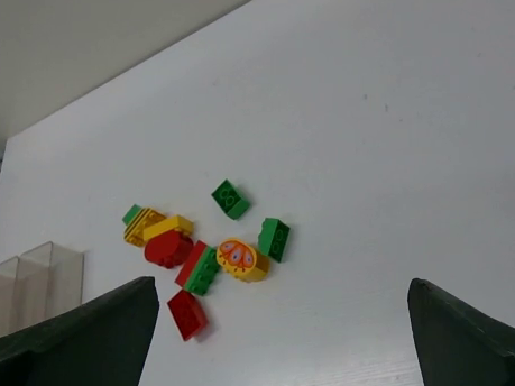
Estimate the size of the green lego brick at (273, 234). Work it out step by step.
Real size ~ 4.6 cm
Edge pixels: (268, 255), (278, 218)
Size in pixels = sqrt((278 - 268)**2 + (255 - 218)**2) = 38 px
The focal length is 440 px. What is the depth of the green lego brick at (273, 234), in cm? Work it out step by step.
Depth = focal length * real size / size in pixels = 440 * 4.6 / 38 = 53.3 cm
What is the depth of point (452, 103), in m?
0.51
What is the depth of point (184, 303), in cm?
56.3
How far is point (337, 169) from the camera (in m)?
0.55
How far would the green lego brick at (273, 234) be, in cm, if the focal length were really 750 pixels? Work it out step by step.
Depth = focal length * real size / size in pixels = 750 * 4.6 / 38 = 90.8 cm
